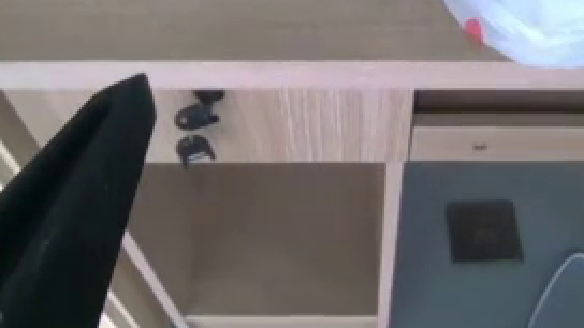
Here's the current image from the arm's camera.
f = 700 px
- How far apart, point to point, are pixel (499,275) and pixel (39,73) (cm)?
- Just about 79.8 cm.
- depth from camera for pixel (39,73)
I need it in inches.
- The camera is 18.3 in from pixel (39,73).
